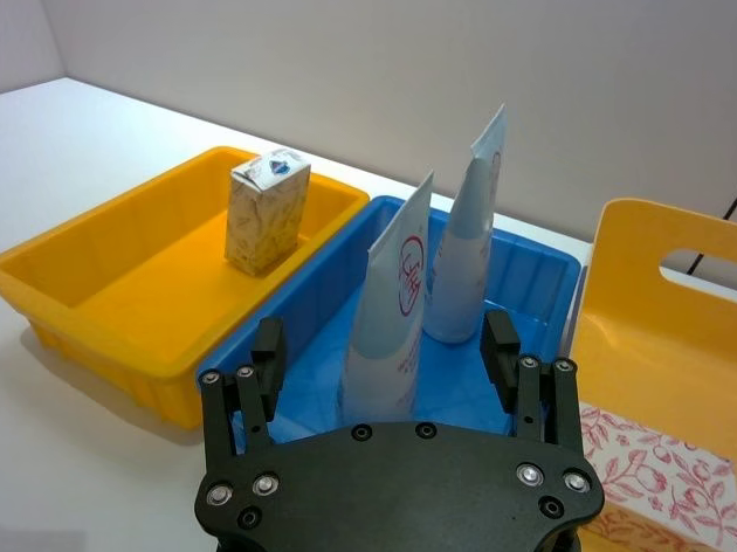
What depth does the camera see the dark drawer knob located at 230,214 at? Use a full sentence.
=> No dark drawer knob in view, so I can't say.
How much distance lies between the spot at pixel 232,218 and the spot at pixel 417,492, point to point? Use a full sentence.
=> In the real scene, the spot at pixel 232,218 and the spot at pixel 417,492 are separated by 12.0 in, point to point.
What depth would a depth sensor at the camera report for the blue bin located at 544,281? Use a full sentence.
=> The picture puts the blue bin located at 544,281 at a depth of 14.5 in.
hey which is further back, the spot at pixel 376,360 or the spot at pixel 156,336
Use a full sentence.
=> Comparing the spot at pixel 376,360 with the spot at pixel 156,336, the object at greater depth is the spot at pixel 156,336.
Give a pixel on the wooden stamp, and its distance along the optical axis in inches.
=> There isn't a wooden stamp in this view.
